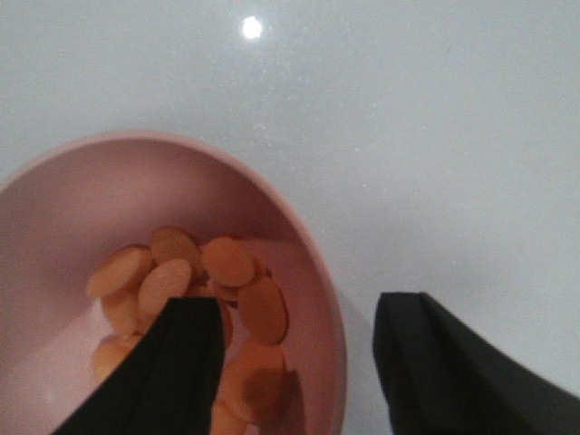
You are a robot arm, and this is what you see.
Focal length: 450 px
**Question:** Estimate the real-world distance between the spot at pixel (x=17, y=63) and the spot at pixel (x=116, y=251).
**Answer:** 11.5cm.

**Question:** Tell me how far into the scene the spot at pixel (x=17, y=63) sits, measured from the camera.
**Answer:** 22.1cm.

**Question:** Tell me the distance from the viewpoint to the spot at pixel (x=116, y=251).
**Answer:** 18.2cm.

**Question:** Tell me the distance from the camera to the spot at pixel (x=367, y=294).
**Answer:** 17.7cm.

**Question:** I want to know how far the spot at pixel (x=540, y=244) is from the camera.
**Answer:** 17.0cm.

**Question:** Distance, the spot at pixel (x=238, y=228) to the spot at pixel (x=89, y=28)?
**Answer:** 13.1cm.

